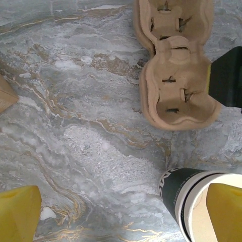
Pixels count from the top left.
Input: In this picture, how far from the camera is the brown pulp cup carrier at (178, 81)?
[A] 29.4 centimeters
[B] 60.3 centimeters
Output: [A] 29.4 centimeters
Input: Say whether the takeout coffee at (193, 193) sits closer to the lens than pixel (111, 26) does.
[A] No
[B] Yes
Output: [B] Yes
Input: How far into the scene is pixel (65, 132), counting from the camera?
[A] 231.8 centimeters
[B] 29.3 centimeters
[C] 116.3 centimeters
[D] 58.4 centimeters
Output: [B] 29.3 centimeters
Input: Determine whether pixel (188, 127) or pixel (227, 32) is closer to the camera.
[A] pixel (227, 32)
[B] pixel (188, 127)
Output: [B] pixel (188, 127)
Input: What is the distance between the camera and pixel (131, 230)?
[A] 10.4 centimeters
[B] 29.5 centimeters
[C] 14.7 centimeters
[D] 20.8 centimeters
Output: [B] 29.5 centimeters
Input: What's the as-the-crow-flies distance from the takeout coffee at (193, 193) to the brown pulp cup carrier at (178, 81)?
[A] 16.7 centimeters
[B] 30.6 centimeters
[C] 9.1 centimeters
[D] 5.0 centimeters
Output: [A] 16.7 centimeters
